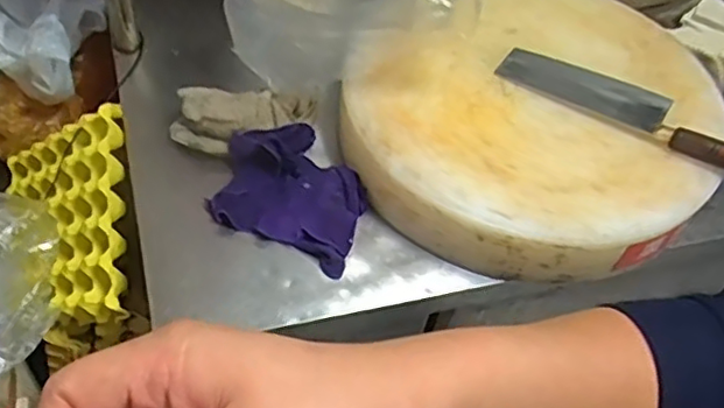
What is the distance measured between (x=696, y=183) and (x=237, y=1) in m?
0.581

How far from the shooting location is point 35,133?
1050 mm

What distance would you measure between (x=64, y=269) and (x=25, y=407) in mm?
387

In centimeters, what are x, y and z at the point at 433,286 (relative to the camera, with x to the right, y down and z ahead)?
(8.1, 9.5, 81.3)

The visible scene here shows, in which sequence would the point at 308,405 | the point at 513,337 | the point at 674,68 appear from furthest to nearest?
the point at 674,68
the point at 513,337
the point at 308,405

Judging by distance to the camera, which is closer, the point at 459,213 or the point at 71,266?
the point at 459,213

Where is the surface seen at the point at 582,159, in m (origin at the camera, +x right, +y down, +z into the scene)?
(0.254, -0.051, 0.848)

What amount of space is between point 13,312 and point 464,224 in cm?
51.6

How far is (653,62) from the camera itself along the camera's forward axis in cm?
97.0

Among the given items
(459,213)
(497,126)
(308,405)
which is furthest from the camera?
(497,126)

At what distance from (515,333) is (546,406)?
0.109ft

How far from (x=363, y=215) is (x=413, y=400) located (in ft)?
1.978

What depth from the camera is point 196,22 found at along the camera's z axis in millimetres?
1125

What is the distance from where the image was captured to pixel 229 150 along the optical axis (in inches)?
34.42

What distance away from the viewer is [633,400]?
0.332 metres

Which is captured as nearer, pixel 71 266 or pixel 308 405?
pixel 308 405

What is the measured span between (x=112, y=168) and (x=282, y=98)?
23.9 centimetres

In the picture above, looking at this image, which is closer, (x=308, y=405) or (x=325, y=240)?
(x=308, y=405)

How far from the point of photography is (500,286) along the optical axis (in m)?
0.847

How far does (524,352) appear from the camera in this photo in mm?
312

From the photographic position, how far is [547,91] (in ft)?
3.005

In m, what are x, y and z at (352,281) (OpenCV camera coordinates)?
(-0.011, 0.089, 0.804)

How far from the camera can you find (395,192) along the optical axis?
0.814 metres
